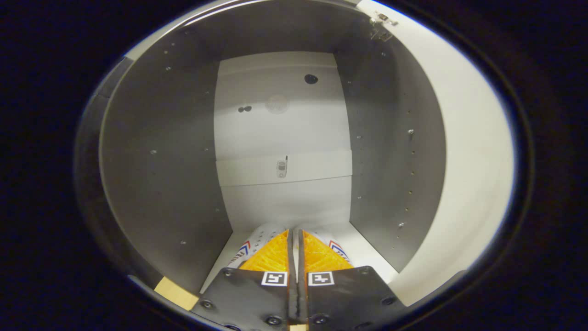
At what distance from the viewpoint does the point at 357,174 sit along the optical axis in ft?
1.099

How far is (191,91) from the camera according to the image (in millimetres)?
194

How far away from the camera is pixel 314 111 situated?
1.108 feet

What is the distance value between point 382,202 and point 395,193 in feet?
0.144

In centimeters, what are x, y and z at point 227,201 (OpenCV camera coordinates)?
(-18.2, 8.9, 35.2)

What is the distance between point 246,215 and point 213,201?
10.2 cm

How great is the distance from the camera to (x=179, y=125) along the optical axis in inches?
7.19

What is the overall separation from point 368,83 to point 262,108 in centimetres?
24.5

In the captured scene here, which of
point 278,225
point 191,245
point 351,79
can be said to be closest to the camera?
point 191,245

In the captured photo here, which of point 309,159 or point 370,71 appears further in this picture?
point 309,159

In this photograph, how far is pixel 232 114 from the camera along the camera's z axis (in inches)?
12.53

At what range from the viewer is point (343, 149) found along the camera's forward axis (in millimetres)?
357

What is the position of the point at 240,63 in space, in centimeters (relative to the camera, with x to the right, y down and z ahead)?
(-16.1, -34.8, 29.2)

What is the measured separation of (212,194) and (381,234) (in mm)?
370

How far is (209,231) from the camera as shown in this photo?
0.252m

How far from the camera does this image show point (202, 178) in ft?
0.863

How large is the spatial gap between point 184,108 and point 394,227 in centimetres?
43.2

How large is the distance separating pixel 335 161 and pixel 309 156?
65 millimetres

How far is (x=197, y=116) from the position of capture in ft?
0.779

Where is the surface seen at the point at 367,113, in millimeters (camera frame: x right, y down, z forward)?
(136, -130, 251)

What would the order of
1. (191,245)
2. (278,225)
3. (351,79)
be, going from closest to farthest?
1. (191,245)
2. (351,79)
3. (278,225)

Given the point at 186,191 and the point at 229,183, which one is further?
the point at 229,183
